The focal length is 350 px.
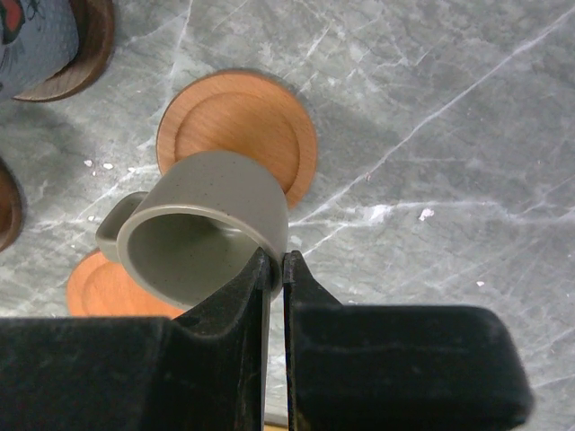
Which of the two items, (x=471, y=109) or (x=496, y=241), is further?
(x=496, y=241)

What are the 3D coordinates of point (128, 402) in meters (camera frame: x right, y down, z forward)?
(-0.014, 0.016, 0.029)

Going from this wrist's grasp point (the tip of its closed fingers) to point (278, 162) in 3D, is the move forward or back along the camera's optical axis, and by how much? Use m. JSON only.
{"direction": "forward", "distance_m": 0.054}

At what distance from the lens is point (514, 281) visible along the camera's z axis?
0.259 meters

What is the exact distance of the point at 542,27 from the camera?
188 mm

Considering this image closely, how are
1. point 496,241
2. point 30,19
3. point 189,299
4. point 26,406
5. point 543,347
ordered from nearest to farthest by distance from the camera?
point 26,406, point 30,19, point 189,299, point 496,241, point 543,347

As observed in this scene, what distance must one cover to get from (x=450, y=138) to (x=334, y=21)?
0.095 metres

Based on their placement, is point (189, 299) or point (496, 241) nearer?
point (189, 299)

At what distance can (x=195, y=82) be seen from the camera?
0.598 ft

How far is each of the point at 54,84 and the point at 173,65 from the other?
0.060m

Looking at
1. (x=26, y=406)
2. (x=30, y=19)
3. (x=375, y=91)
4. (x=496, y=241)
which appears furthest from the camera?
(x=496, y=241)

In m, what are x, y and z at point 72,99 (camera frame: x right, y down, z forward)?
(-0.118, -0.061, 0.187)

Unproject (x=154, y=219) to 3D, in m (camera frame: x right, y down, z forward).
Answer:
(-0.060, 0.003, 0.152)

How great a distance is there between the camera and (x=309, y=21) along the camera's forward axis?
0.180m

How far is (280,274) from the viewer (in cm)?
11.1

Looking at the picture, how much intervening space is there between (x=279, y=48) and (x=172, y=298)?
13.5cm

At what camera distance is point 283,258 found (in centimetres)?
13.3

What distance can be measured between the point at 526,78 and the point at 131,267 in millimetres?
228

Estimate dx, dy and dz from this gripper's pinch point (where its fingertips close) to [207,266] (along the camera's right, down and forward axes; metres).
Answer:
(-0.040, 0.009, 0.024)

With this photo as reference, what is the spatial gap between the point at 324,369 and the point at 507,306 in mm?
294

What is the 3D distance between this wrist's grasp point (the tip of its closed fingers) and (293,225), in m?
0.078

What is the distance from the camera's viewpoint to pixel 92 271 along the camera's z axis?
0.223 meters

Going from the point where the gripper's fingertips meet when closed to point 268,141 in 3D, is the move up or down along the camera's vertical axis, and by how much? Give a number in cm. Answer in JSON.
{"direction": "up", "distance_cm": 5.7}

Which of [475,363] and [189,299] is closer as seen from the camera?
[475,363]

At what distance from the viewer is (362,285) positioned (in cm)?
25.0

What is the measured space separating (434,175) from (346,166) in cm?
5.7

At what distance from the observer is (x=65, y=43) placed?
0.150 meters
